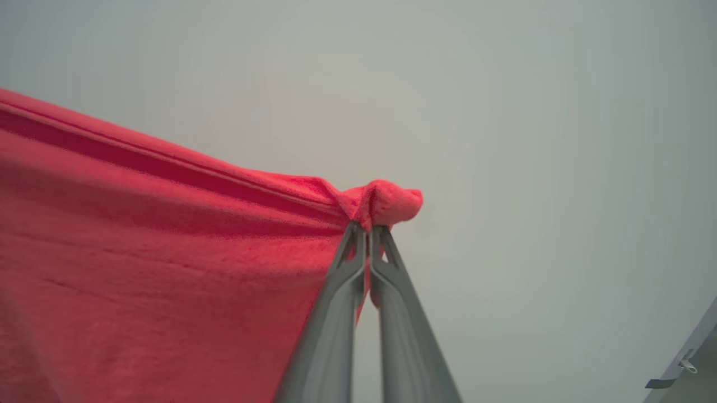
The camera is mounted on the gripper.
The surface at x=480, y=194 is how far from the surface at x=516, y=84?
105 mm
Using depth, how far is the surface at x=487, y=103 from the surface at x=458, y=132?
34 mm
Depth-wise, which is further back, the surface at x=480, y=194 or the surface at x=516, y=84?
The surface at x=480, y=194
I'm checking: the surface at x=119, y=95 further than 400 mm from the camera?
No
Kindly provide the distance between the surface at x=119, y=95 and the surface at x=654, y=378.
767 mm
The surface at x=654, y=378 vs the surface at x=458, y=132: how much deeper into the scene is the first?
114 mm
